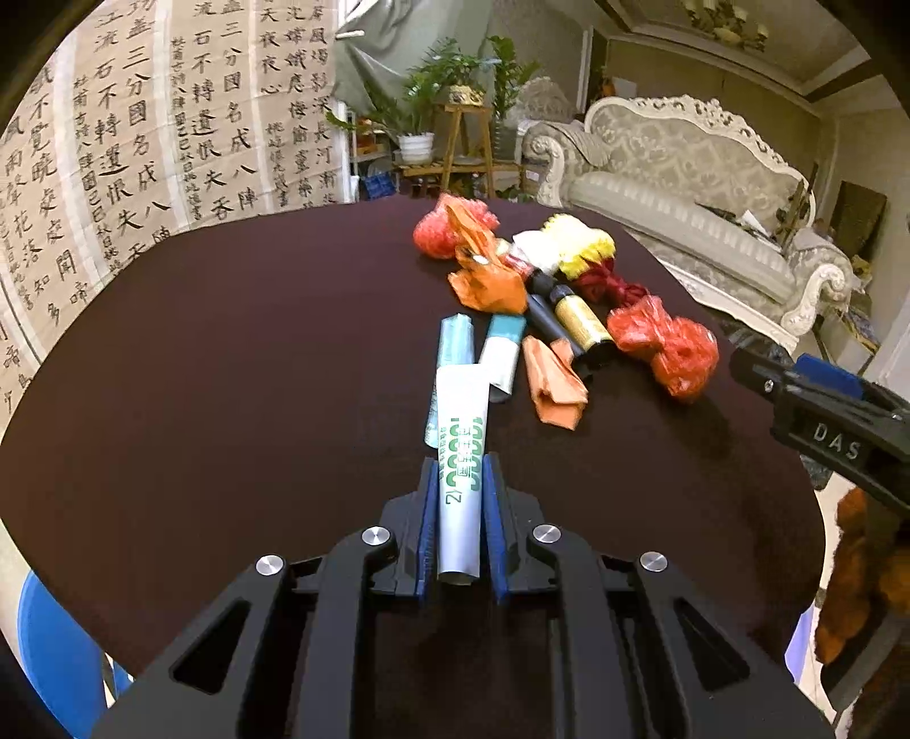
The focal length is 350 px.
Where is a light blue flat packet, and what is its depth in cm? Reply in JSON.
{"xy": [455, 347], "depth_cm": 19.9}
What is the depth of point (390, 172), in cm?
144.3
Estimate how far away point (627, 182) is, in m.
1.393
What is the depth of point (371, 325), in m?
0.230
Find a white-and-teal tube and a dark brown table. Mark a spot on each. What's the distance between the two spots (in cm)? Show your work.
White-and-teal tube: pixel (503, 355), depth ≈ 19.9 cm
Dark brown table: pixel (228, 364), depth ≈ 19.8 cm
Offset in the image plane ≈ 18.1 cm
Depth offset = 19.9 - 19.8 = 0.1 cm
Distance = √(offset in the image plane² + depth offset²) = √(18.1² + 0.1²) = 18.1 cm
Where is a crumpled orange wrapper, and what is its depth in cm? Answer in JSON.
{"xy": [554, 383], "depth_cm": 17.9}
